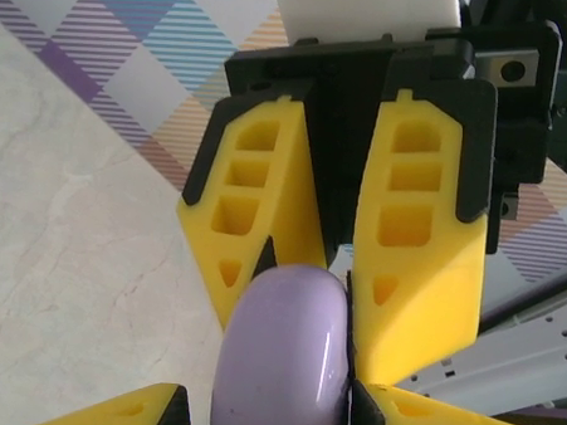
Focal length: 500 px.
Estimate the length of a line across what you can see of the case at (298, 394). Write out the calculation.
Real span ≈ 2.4 cm
Edges: (213, 394), (351, 394)
Span in pixels = 351 - 213 = 138 px
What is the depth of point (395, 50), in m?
0.130
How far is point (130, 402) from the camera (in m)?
0.081
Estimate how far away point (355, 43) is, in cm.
14.0
